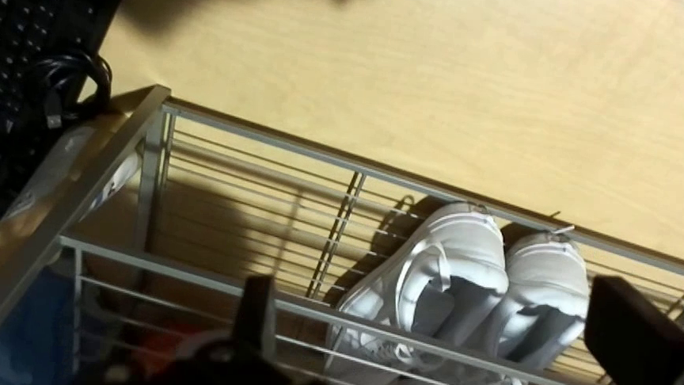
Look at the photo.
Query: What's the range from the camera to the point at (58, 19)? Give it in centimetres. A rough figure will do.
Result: 50 cm
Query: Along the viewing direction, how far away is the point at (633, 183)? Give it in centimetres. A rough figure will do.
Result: 57 cm
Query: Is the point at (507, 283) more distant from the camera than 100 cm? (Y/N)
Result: N
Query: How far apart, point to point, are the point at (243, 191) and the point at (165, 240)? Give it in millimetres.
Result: 122 mm
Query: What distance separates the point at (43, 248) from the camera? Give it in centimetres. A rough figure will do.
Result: 38 cm
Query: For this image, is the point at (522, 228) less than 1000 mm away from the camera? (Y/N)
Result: Y
